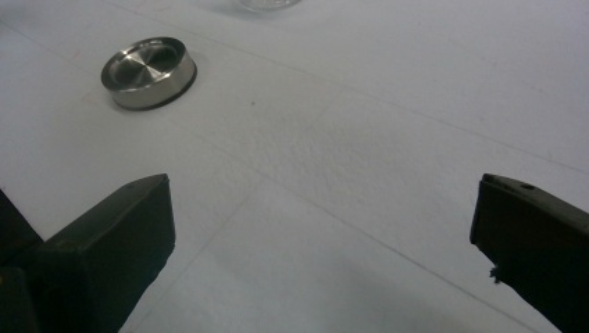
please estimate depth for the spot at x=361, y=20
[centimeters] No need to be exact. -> 27 cm from the camera.
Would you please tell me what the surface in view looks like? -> It is a flat, whitish surface with thin lines across it.
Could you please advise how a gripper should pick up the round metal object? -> Grip it gently by opposite sides of its rim.
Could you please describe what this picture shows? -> A round, shiny metal object sits on a pale surface marked with thin lines, with two dark gripper fingers at the sides and part of a clear object at the top edge.
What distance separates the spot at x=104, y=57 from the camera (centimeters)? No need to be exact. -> The spot at x=104, y=57 sits about 29 cm away.
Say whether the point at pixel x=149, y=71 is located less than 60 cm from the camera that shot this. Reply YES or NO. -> YES
